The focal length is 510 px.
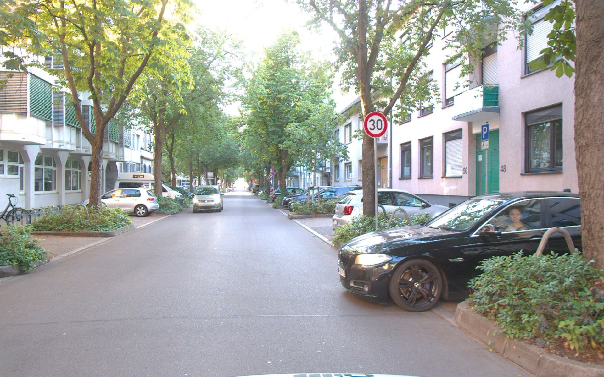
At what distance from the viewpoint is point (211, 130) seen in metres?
42.1

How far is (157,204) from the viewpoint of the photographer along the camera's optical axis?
91.4 feet

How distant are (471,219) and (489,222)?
746 millimetres

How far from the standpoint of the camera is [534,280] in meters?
4.91

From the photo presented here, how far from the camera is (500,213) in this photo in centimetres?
816

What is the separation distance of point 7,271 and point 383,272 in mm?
6844

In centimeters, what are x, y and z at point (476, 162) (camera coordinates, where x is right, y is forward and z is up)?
(684, 2050, 87)

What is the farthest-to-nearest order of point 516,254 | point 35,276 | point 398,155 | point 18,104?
point 398,155 > point 18,104 > point 35,276 > point 516,254

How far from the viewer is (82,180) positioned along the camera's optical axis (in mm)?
35284

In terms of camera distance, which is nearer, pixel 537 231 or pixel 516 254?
pixel 516 254

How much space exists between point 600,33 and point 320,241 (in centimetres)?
1111

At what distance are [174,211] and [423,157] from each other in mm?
14798

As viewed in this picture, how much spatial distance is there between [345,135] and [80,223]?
104 feet

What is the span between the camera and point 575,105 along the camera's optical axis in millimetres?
13978

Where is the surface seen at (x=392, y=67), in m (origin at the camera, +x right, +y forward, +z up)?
(2.41, 14.36, 3.18)

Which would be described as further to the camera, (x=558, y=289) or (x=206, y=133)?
(x=206, y=133)

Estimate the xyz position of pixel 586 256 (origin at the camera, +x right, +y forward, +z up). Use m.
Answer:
(2.74, 4.96, -0.66)

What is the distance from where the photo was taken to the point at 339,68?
13.8m

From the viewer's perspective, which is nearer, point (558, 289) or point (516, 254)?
point (558, 289)

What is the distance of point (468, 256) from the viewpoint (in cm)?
650

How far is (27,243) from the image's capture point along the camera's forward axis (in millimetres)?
10564

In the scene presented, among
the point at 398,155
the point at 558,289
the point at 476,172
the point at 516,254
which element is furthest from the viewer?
the point at 398,155

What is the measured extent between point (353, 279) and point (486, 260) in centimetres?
172
